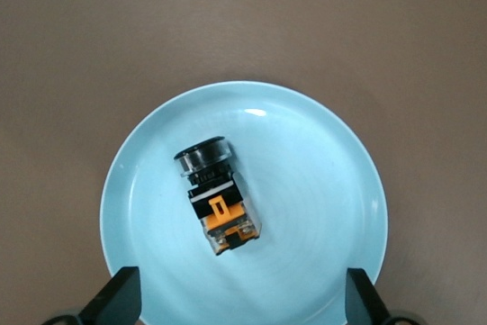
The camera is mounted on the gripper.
Query: Straight-line distance, gripper fingertips to the blue plate at (334, 161)?
A: 161 millimeters
B: 243 millimeters
C: 107 millimeters
Result: C: 107 millimeters
Query: how far do the fingers have to go forward to get to the orange switch at (218, 200)
A: 95 millimeters
B: 47 millimeters
Result: B: 47 millimeters
Query: What's the planar correction from the current tool axis to the orange switch at (218, 200)?
A: 17 millimeters left / 31 millimeters down
B: 17 millimeters left / 31 millimeters up
Result: B: 17 millimeters left / 31 millimeters up
